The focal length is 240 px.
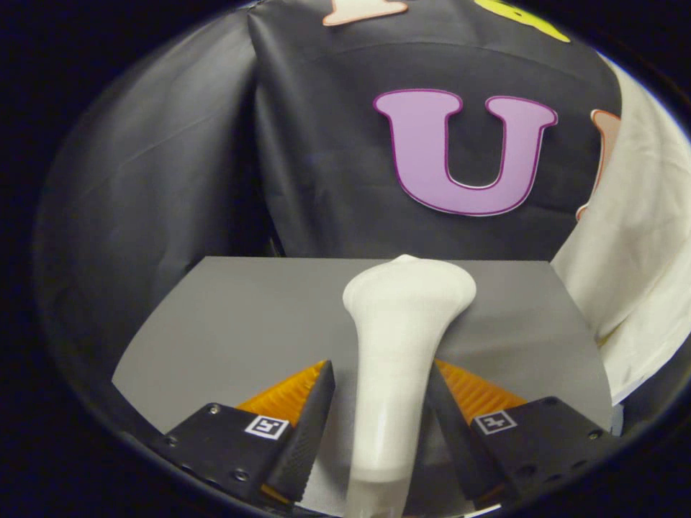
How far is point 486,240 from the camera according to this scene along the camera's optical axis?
0.46 meters

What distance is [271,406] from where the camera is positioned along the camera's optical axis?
3.29 inches

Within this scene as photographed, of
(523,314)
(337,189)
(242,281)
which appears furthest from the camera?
(337,189)

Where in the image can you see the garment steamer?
(401, 337)

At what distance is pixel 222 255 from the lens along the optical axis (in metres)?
0.42

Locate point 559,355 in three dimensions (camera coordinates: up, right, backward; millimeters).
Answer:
(-96, 179, -121)

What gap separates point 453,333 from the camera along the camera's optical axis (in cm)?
17.9

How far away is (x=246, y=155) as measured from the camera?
0.38 m

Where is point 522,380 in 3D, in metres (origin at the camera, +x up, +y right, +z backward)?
(-0.107, 0.130, -0.119)

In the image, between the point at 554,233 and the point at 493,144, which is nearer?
the point at 493,144

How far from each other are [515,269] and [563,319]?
0.10 m

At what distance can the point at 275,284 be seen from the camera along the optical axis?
28.4cm

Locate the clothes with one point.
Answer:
(644, 273)

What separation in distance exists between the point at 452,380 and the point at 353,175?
1.435 ft

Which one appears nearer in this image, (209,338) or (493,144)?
(209,338)

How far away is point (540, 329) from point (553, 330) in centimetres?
1.6

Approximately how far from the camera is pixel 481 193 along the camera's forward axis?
1.288ft

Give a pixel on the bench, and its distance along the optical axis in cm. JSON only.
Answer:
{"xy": [241, 317], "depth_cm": 23.9}

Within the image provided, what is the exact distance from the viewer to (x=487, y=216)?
1.382 ft

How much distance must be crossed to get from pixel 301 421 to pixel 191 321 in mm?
248

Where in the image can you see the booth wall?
(169, 180)
